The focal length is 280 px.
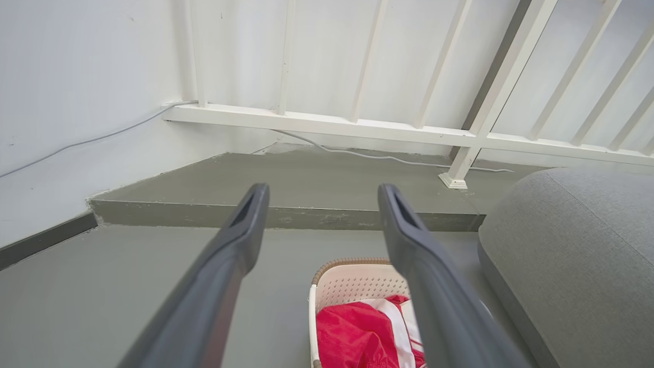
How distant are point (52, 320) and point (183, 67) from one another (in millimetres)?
565

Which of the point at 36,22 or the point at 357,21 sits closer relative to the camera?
the point at 36,22

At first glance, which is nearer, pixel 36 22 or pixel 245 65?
pixel 36 22

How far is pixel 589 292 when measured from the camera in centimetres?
42.4

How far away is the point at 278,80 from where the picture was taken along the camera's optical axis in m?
0.866

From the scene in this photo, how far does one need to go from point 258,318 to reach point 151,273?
0.822ft

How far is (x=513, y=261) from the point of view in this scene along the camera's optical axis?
0.565m

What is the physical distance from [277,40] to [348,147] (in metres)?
0.433

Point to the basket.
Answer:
(348,279)

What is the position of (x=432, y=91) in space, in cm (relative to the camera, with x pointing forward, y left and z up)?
(71.5, -27.4, 24.3)

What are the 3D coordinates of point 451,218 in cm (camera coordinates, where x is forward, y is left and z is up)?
(80.5, -36.0, -9.9)

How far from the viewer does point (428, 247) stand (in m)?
0.080

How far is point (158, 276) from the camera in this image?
55.4 cm

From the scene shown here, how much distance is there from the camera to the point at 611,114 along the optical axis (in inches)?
34.46

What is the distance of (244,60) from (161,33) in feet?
0.758

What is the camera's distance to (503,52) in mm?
902

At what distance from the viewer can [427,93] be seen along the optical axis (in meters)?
0.730

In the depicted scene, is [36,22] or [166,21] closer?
[36,22]
